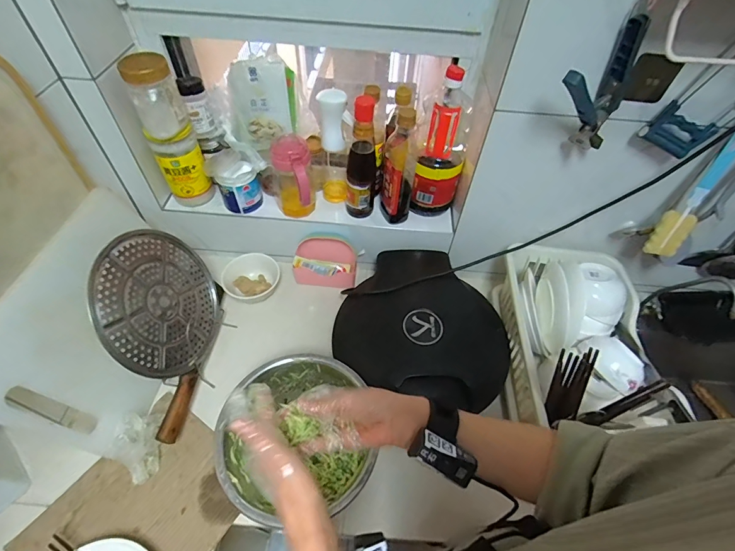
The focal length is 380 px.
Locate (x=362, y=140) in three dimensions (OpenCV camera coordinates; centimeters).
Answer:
(-0.9, -24.9, 69.3)

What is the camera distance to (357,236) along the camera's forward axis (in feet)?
2.78

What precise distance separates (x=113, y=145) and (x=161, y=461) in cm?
58.2

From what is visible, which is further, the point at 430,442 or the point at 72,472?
the point at 72,472

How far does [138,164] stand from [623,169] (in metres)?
0.92

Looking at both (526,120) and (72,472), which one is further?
(72,472)

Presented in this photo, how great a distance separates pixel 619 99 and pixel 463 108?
24.5cm

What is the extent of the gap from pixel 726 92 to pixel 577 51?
8.26 inches

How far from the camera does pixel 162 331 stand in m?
0.66

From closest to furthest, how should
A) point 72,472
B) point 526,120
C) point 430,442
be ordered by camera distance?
1. point 430,442
2. point 526,120
3. point 72,472

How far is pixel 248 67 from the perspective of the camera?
0.70 meters

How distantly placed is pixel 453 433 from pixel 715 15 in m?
0.57

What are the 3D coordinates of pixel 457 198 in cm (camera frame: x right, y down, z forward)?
(19.8, -16.7, 82.0)

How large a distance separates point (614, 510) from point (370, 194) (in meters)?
0.64

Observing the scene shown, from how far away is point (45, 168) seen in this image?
1.888 ft

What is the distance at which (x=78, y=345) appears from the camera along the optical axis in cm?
60.7

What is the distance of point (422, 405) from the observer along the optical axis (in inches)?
17.59

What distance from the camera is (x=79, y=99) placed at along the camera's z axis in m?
0.64

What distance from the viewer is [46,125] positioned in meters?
0.57

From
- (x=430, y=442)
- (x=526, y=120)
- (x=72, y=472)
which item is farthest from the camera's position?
(x=72, y=472)

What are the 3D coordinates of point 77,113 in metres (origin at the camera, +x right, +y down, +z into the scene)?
(-0.509, -0.283, 0.658)

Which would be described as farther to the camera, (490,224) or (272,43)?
(490,224)

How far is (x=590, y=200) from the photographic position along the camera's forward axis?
0.74 meters
